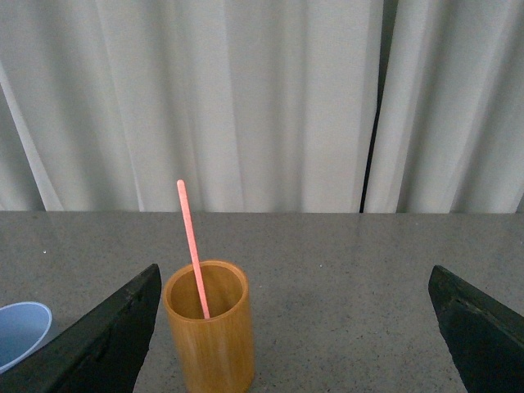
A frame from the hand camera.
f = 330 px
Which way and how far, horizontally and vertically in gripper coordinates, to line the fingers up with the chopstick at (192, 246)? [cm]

Left 7.6 cm, down 12.6 cm.

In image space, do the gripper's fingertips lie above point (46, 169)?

No.

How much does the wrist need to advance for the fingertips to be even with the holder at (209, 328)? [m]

~0.106 m.

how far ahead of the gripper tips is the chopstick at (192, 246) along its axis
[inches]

~6.8 in.

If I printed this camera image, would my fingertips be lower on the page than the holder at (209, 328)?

No.

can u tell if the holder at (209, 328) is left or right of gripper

Left.

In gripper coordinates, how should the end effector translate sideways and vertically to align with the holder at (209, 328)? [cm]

Left 5.3 cm, down 15.9 cm.

